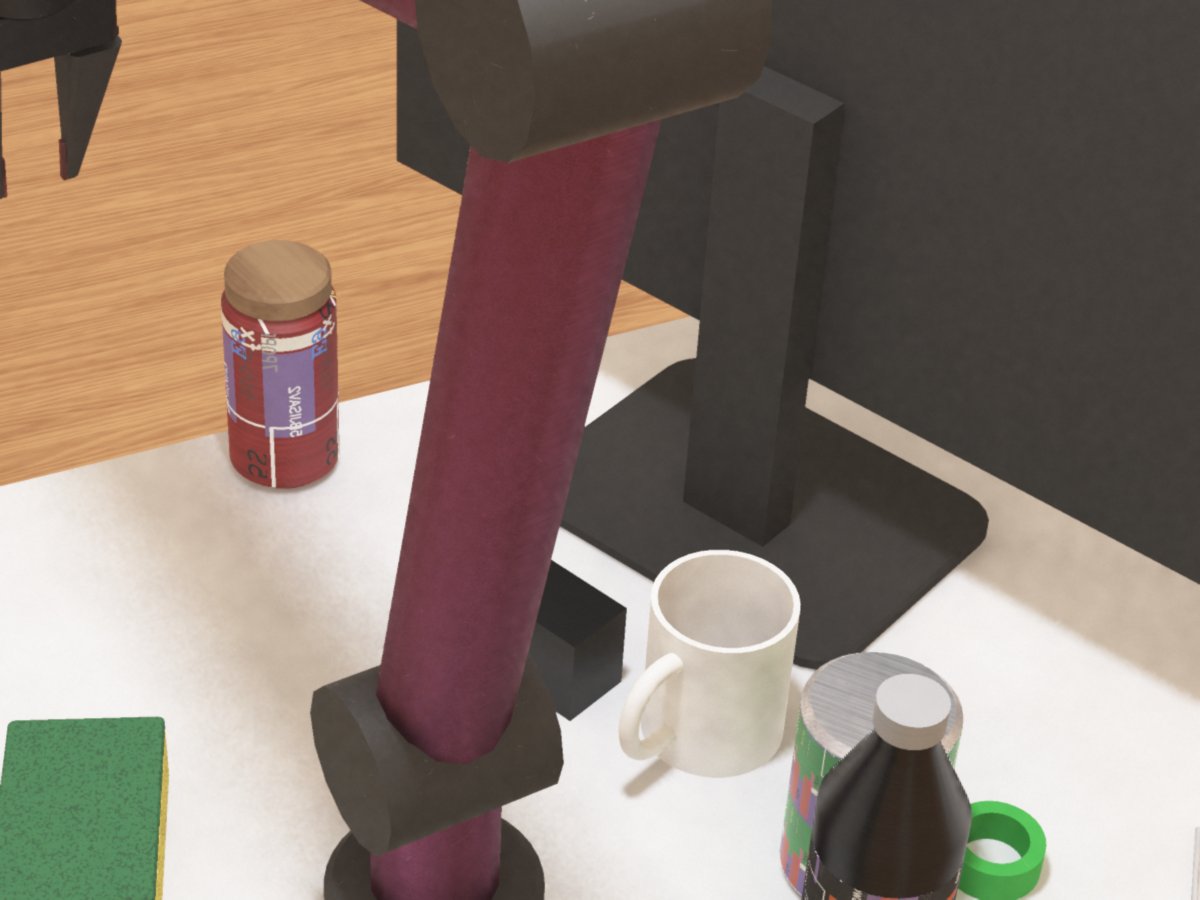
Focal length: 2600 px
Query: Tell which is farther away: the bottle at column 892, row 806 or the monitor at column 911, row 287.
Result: monitor
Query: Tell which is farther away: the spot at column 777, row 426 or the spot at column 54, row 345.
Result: spot at column 54, row 345
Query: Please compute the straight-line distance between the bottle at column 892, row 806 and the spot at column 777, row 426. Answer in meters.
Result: 0.34
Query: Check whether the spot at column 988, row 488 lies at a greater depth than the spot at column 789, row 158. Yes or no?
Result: yes
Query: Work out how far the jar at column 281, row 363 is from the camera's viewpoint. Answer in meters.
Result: 1.37
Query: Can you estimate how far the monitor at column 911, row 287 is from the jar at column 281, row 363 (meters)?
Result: 0.34
